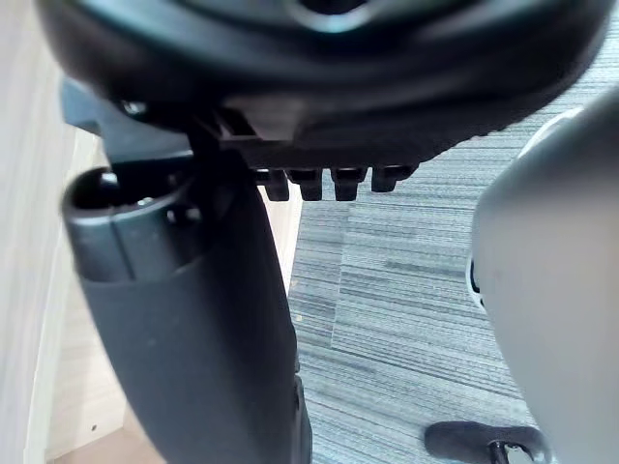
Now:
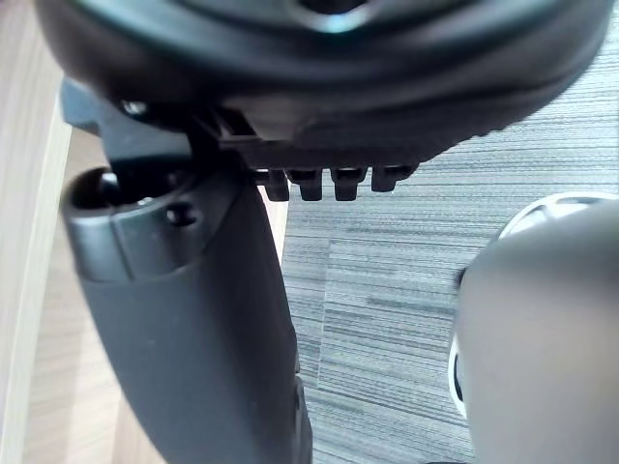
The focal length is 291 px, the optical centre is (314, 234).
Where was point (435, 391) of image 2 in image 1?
[450, 352]
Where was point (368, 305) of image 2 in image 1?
[385, 269]
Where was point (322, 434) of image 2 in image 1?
[334, 392]
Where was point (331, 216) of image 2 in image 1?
hidden
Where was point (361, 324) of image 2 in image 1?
[377, 287]
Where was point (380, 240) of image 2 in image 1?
[401, 204]
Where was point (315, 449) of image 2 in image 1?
[326, 406]
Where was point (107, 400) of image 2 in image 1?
hidden
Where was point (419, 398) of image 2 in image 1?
[433, 359]
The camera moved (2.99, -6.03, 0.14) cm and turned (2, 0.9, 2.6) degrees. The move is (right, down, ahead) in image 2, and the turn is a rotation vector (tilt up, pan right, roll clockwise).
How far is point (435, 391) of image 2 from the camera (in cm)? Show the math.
Match in image 1: (450, 352)
Lens distortion: small
Corrected for the turn = (450, 352) rotated by (-2, -0.9, -2.6) degrees = (452, 357)
Parallax in y = 357 − 391 = -34 px
Pixels from centre = 357 − 234 = 123 px
Depth = (focal length × move down − pixels from centre × move ahead) ÷ parallax = (291 × (-6.03) − 123 × 0.14) ÷ (-34) = (-1754.73 − 17.22) ÷ (-34) = -1771.95 ÷ (-34) = 52.1 cm
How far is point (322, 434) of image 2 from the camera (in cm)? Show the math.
Match in image 1: (334, 392)
Lens distortion: small
Corrected for the turn = (334, 392) rotated by (-2, -0.9, -2.6) degrees = (337, 404)
Parallax in y = 404 − 434 = -30 px
Pixels from centre = 404 − 234 = 170 px
Depth = (focal length × move down − pixels from centre × move ahead) ÷ parallax = (291 × (-6.03) − 170 × 0.14) ÷ (-30) = (-1754.73 − 23.8) ÷ (-30) = -1778.53 ÷ (-30) = 59.3 cm
